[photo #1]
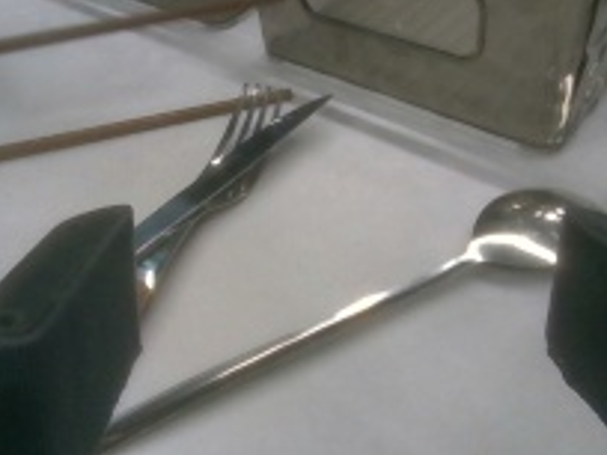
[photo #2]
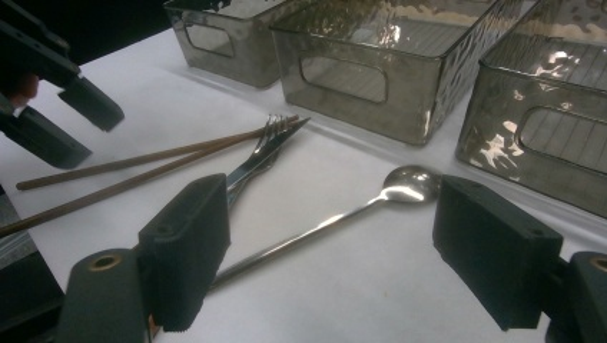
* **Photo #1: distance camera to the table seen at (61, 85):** 0.320 m
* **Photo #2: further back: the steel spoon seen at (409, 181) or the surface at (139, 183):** the surface at (139, 183)
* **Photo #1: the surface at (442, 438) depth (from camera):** 0.178 m
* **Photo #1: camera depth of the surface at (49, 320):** 0.069 m
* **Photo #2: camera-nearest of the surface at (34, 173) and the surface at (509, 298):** the surface at (509, 298)
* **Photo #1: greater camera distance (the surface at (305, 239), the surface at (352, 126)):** the surface at (352, 126)
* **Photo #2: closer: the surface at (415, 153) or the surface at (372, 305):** the surface at (372, 305)
